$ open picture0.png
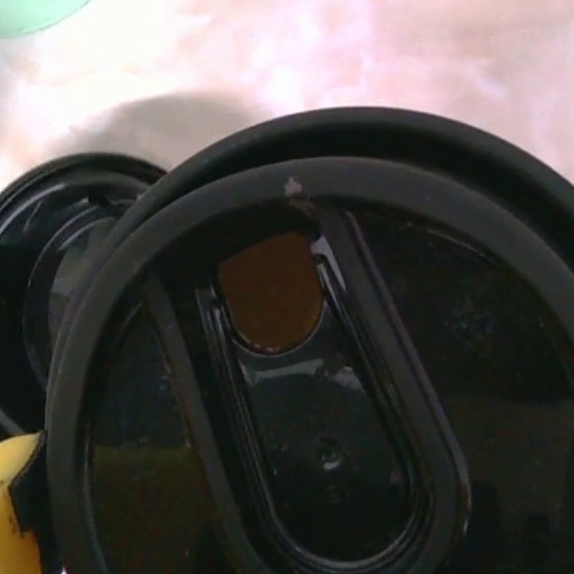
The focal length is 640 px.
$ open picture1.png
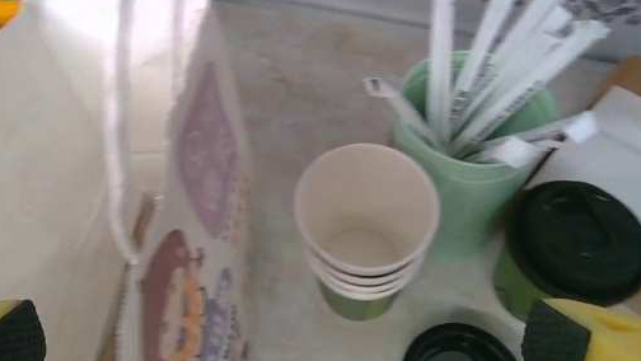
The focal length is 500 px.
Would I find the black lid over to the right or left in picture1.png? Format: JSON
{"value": "right"}
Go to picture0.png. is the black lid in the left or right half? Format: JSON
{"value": "left"}
